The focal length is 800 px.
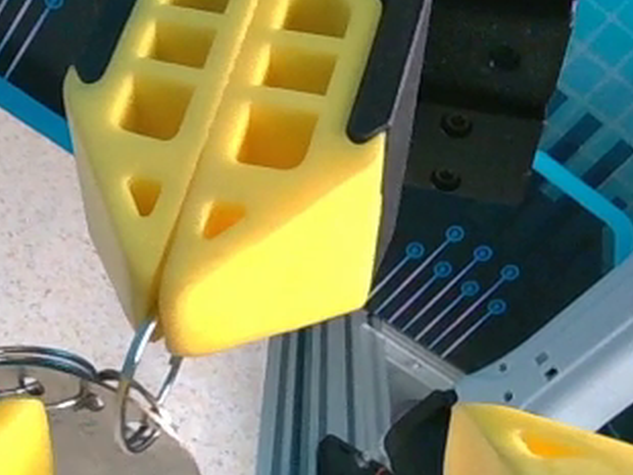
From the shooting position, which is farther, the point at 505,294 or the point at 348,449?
the point at 505,294

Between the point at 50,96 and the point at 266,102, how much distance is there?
2.237 feet

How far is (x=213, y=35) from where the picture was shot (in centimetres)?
12.0

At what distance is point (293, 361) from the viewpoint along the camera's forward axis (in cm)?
70.0

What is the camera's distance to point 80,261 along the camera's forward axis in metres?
0.61

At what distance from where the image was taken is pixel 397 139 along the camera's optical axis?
11.7 cm

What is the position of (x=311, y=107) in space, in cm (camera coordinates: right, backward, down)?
(-0.1, -11.3, -1.9)

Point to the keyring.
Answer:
[17, 374]

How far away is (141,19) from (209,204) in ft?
0.12

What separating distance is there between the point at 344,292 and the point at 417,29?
0.04 meters

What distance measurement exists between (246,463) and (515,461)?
52.1 centimetres

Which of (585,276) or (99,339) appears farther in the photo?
(585,276)

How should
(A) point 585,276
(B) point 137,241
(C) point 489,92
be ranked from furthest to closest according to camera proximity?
(A) point 585,276 > (C) point 489,92 > (B) point 137,241

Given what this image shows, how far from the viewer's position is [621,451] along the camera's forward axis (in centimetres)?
8.2

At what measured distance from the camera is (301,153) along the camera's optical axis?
11.6 centimetres

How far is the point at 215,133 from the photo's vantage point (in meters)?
0.11

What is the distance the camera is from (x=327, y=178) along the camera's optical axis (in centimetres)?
10.9

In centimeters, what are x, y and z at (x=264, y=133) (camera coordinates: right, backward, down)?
(-0.8, -11.6, -1.5)
